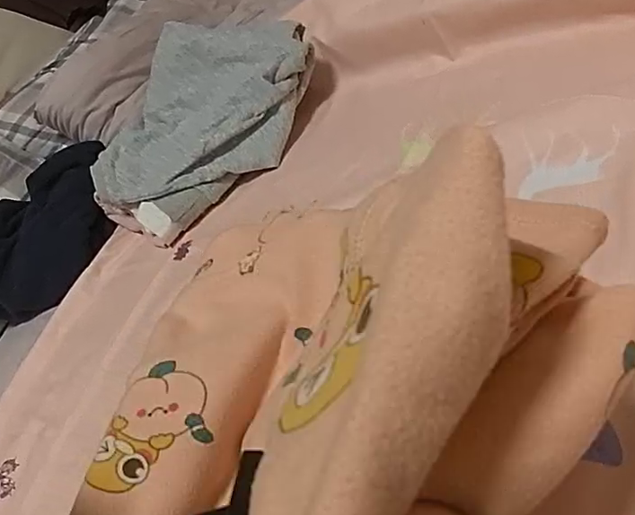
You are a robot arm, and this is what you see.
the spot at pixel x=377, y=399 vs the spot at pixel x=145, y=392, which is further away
the spot at pixel x=145, y=392
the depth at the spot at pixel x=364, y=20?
0.501 meters
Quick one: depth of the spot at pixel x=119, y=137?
0.628 meters
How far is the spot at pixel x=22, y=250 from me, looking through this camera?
0.640 meters
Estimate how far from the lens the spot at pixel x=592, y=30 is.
0.366 meters
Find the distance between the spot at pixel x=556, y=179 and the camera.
0.287 meters
